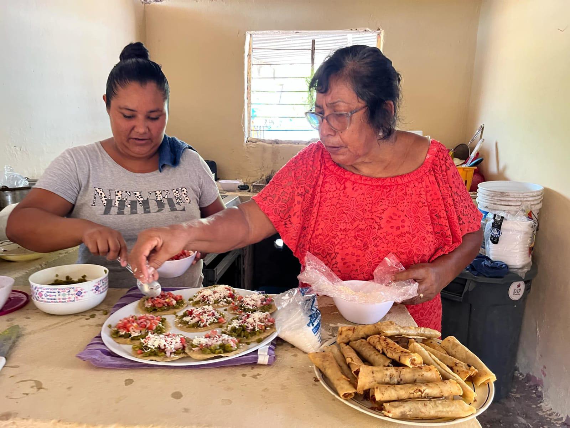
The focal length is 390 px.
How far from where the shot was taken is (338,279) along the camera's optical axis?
1.22 meters

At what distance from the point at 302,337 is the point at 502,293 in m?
1.85

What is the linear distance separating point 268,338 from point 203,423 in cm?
32

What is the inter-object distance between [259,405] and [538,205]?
89.9 inches

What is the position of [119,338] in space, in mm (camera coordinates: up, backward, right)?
(-329, -1032, -438)

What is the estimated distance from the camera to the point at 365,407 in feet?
2.55

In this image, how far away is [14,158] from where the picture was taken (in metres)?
2.20

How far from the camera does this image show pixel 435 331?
1.01 meters

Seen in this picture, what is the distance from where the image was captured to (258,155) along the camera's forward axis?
12.8ft

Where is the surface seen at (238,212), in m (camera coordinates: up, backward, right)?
(0.01, -1.40, -0.17)

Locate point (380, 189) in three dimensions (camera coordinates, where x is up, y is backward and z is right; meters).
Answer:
(0.09, -1.40, 0.34)

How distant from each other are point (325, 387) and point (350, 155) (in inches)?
30.3

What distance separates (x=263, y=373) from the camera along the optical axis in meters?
0.92

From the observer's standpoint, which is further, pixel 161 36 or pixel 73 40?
pixel 161 36

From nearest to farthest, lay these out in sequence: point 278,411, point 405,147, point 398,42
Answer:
point 278,411 → point 405,147 → point 398,42

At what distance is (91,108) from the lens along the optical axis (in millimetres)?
2893

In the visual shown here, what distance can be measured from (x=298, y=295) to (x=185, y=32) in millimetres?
3352

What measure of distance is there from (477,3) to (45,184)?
3620 millimetres

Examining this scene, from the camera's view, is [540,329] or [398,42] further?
[398,42]

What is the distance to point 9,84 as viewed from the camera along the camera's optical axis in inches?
83.0

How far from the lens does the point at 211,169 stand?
3.81 meters

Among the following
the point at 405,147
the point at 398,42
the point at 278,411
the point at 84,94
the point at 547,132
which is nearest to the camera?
the point at 278,411
